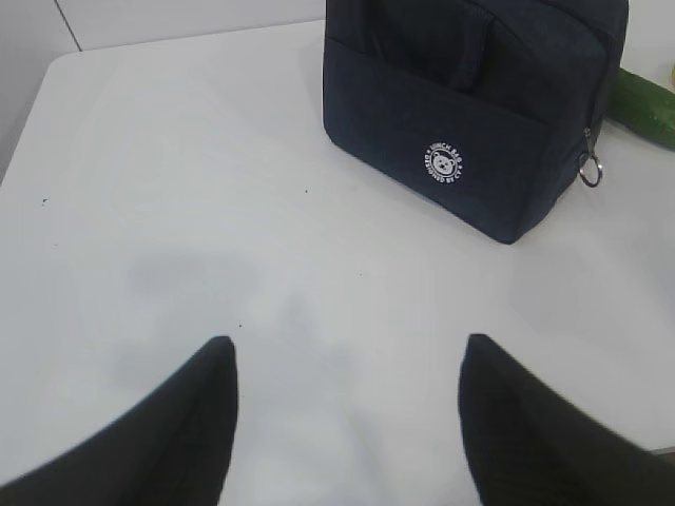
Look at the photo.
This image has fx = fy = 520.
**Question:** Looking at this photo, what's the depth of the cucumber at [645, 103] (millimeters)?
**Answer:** 478 mm.

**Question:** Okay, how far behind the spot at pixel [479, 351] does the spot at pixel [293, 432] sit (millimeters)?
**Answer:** 235 mm.

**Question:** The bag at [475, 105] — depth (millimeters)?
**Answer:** 366 mm.

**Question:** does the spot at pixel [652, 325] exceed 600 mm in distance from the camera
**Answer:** No.

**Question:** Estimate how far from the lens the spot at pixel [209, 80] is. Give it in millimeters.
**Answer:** 579 mm.

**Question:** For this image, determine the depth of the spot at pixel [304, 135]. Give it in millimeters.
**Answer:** 518 mm.

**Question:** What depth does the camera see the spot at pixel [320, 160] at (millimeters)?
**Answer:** 495 mm.

